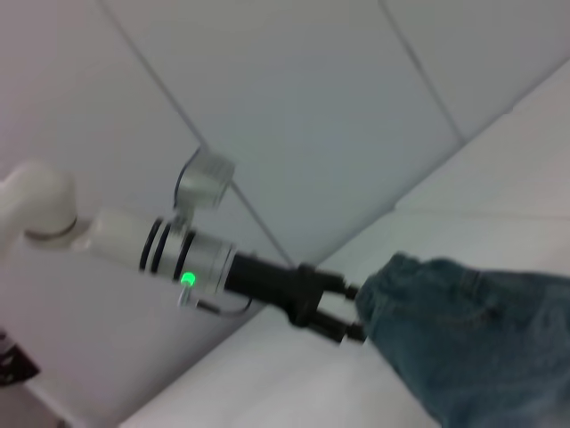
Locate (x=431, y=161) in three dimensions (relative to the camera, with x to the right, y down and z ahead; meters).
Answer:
(0.240, -0.091, 0.922)

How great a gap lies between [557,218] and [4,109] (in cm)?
67.2

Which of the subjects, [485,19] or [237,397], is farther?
[485,19]

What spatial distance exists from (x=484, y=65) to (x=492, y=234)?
1.356ft

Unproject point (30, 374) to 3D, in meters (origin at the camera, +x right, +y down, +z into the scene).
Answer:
(-0.701, 0.430, 1.468)

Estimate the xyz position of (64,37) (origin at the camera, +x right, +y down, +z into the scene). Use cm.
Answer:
(-29.3, -22.9, 70.5)

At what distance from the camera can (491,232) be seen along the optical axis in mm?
634

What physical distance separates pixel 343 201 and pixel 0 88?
509 millimetres

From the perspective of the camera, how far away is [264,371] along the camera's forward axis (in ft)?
2.19

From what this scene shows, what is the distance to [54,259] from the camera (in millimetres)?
738

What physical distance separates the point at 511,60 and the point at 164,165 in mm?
616

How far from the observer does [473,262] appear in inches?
23.56

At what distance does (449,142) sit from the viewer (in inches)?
36.51

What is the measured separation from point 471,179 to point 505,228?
7.86 inches

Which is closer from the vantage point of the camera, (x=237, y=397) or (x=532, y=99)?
(x=237, y=397)

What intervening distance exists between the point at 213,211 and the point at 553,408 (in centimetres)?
54.4

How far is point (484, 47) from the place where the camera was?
91.5 centimetres

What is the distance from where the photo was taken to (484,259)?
591mm

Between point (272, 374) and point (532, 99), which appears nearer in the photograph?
point (272, 374)

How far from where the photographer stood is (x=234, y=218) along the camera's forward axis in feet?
2.67

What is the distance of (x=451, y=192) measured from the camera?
0.81m
